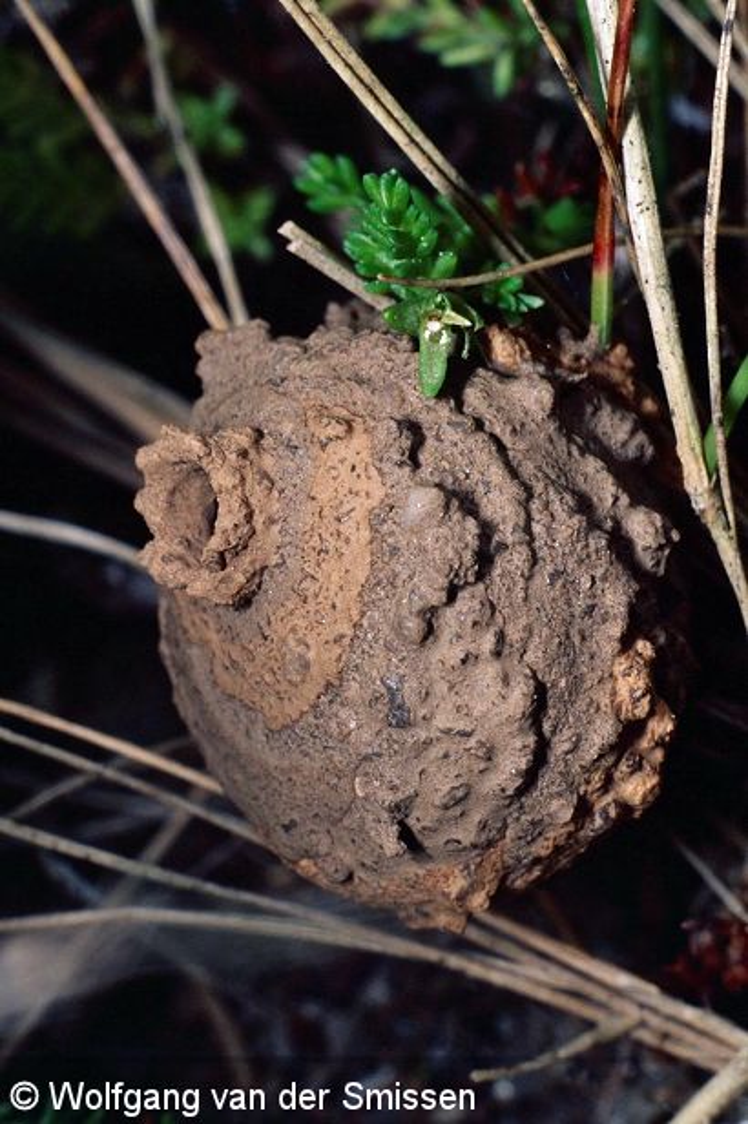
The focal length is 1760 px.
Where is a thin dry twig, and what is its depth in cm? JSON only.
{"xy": [562, 1050], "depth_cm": 5.0}
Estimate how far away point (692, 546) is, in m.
0.046
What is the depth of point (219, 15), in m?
0.067
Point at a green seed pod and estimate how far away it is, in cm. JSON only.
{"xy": [433, 354], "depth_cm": 4.0}
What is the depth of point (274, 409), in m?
0.042
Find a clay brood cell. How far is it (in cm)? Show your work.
Location: (407, 612)
Edges: (249, 327), (550, 869)
Size in the image = √((550 - 249)² + (869 - 327)²) = 620 px
Physical size ≈ 1.4 cm
Distance = focal length × physical size / size in the image = 1760 × 1.4 / 620 = 4.0 cm
